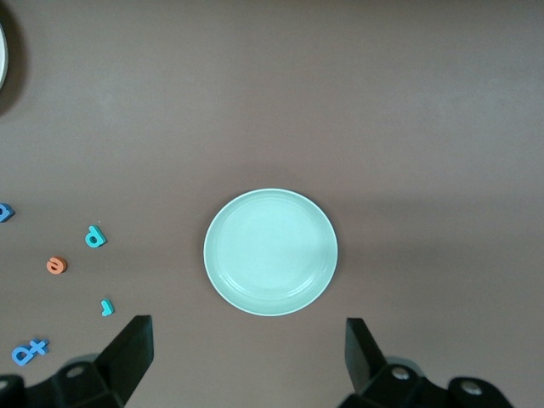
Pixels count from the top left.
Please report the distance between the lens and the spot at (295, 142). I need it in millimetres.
That's 482 mm.
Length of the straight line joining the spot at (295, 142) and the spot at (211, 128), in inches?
approx 4.9 in
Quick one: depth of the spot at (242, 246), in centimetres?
Looks like 50.6 cm.
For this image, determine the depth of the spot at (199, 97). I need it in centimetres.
46.9 cm.
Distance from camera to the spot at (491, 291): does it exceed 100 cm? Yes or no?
No
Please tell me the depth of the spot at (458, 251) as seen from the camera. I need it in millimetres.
Around 515 mm.
